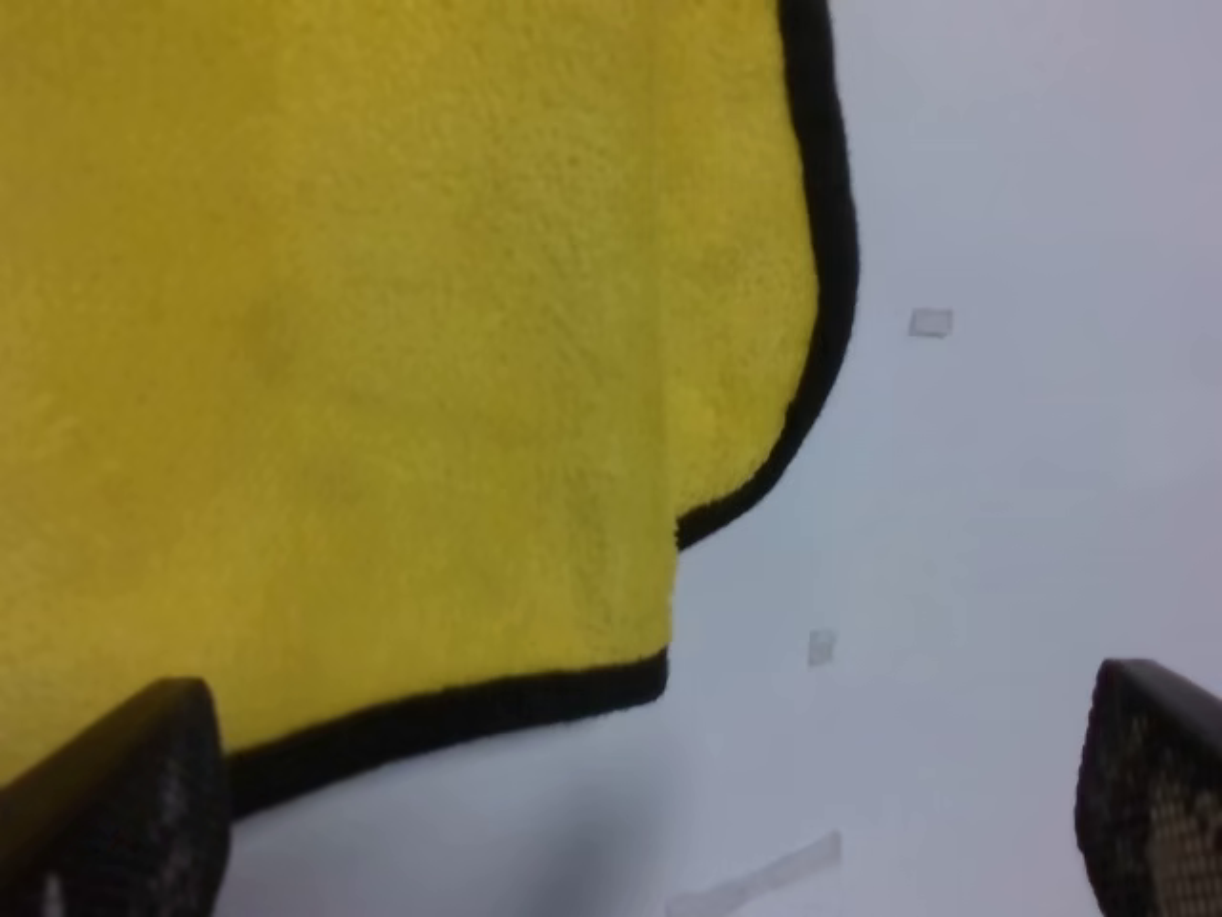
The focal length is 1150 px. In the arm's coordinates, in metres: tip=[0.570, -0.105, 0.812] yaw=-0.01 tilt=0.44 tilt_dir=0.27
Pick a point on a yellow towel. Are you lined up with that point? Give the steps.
Yellow towel: pixel (405, 304)
Spot straight below the gripper: (438, 540)
Offset right in the image ≈ -0.003 m
Offset up in the image ≈ 0.038 m
Image right, in the arm's axes = (cos(yaw), sin(yaw)) = (cos(-0.01), sin(-0.01)) = (1.000, -0.010)
Image up, in the arm's axes = (-sin(yaw), cos(yaw)) = (0.010, 1.000)
Move = offset right × image right + offset up × image up = -0.003 × (1.000, -0.010) + 0.038 × (0.010, 1.000) = (-0.003, 0.038) m
New position = tip + move = (0.570, -0.105) + (-0.003, 0.038) = (0.567, -0.067) m
Length of the move = √((-0.003)² + 0.038²) = 0.038 m
Lined up (within 0.02 m)? 0.038 ≥ 0.02, so no
